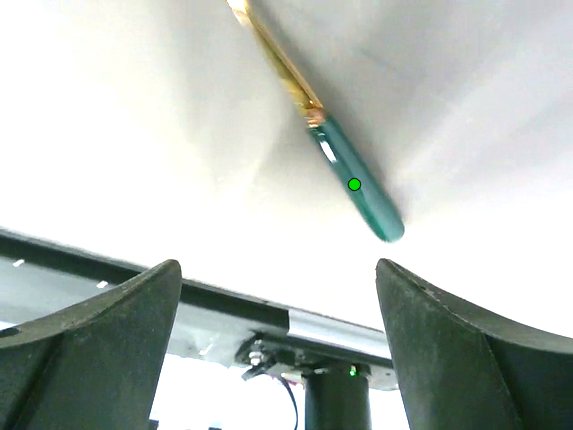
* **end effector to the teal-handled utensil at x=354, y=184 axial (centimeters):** 2.7
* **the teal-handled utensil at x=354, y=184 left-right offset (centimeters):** right: 3.3
